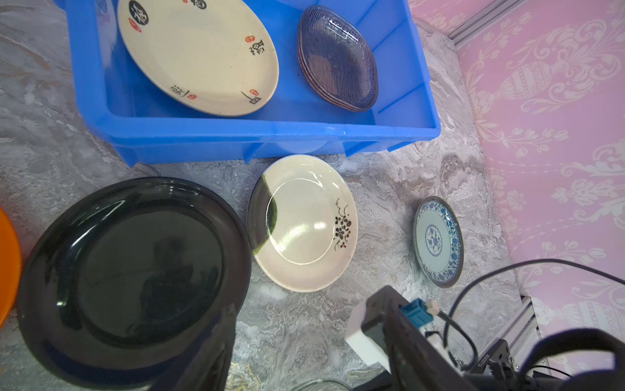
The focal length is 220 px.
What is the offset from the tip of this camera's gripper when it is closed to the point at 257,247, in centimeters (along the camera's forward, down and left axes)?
(13.0, 0.3, 5.4)

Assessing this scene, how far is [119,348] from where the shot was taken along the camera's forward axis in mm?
162

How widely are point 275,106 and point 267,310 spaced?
22.6 cm

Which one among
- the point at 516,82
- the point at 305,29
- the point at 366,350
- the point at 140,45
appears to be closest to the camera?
the point at 366,350

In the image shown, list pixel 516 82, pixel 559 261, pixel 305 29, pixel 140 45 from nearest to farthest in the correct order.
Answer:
pixel 140 45 → pixel 305 29 → pixel 559 261 → pixel 516 82

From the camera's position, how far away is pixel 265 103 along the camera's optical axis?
0.249 metres

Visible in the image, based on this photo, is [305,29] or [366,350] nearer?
[366,350]

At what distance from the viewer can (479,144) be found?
604 mm

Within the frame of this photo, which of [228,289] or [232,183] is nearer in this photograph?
[228,289]

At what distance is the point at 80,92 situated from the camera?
0.112m

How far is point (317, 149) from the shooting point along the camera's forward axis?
27.2 centimetres

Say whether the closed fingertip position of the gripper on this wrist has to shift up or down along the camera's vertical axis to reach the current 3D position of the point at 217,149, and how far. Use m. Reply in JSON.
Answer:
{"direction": "up", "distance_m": 0.086}

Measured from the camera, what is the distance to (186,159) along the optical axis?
206 mm

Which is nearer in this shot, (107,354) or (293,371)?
(107,354)

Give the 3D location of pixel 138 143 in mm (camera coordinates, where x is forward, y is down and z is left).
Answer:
(126, -26, 99)

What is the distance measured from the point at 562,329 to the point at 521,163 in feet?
1.324

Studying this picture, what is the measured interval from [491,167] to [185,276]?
0.797 metres

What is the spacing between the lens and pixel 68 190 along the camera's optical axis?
0.173m

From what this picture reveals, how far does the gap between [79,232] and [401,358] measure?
8.57 inches

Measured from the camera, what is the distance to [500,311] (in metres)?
0.496

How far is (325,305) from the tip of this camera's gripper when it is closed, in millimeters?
195

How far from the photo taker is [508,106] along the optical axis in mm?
601

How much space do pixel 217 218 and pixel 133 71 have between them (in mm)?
151

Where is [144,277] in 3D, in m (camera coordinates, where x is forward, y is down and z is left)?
(0.181, 0.066, 0.137)

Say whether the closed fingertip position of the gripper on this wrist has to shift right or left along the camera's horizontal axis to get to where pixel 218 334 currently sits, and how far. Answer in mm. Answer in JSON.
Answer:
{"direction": "left", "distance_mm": 33}

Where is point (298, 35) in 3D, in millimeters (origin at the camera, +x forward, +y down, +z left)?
(289, -194, 16)

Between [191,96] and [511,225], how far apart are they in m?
0.810
